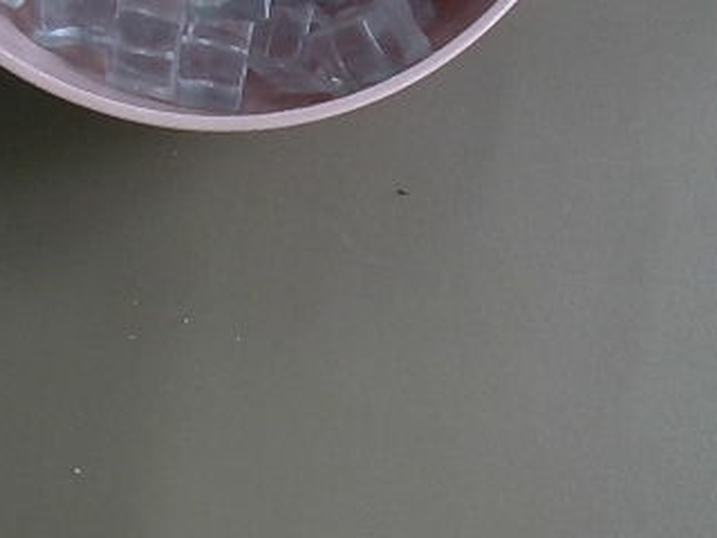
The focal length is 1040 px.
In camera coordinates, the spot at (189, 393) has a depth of 0.349 metres.
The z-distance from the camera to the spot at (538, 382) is 0.358 metres.
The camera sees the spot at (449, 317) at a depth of 0.357 metres.
